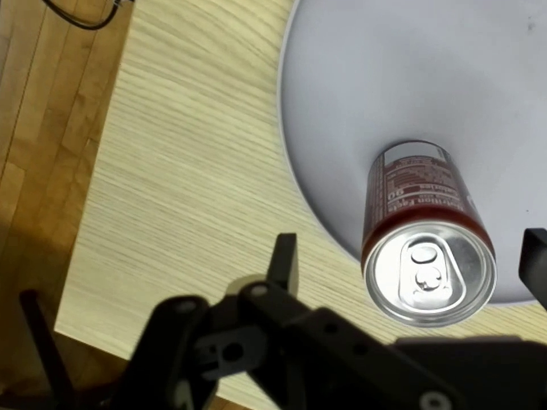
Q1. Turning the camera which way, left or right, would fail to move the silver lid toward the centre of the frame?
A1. left

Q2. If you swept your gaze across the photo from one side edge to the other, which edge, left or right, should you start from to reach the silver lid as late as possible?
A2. left

